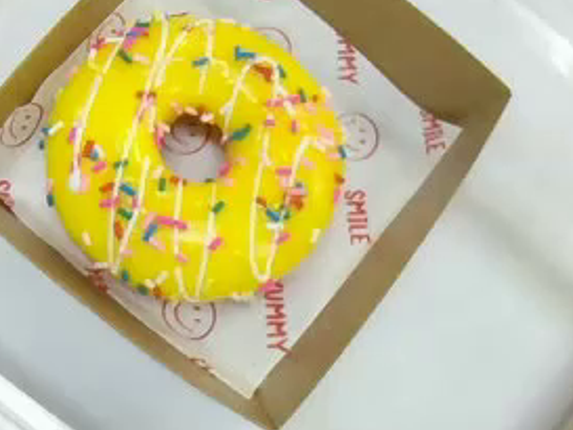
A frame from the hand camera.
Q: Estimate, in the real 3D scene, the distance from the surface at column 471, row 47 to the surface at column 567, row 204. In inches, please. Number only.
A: 2.8
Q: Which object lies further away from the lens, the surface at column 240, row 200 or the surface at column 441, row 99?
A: surface at column 441, row 99
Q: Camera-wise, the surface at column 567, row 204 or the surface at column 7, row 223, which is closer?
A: surface at column 7, row 223
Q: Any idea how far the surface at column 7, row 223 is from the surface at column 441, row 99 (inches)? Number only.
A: 5.9
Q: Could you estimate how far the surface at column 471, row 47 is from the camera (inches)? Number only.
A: 11.2
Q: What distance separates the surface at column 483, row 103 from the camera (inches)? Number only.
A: 10.0
